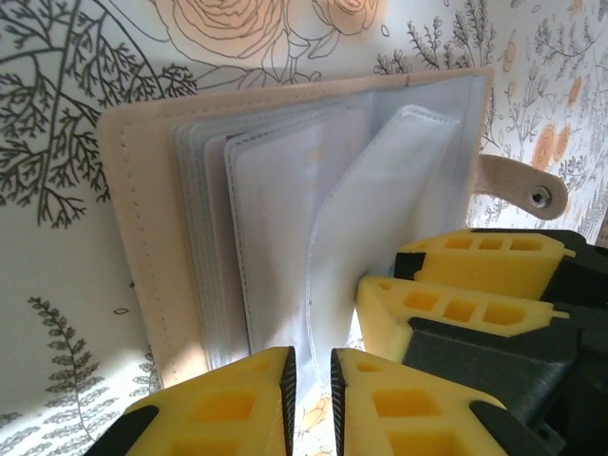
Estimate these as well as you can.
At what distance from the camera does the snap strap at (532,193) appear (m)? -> Looks like 0.168 meters.
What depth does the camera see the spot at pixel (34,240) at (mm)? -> That's 73 millimeters.
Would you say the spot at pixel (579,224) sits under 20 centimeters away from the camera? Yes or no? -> No
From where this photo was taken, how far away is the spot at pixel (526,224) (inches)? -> Approximately 11.2 inches.
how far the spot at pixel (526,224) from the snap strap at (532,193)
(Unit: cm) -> roughly 13.6 centimeters
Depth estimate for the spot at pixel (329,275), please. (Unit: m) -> Somewhere near 0.131 meters.
